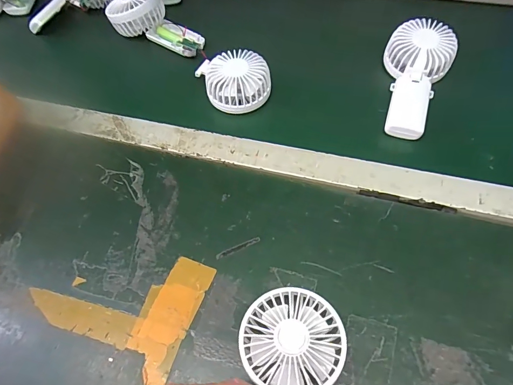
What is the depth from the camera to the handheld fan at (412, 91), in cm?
45.1
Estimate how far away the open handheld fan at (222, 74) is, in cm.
50.3
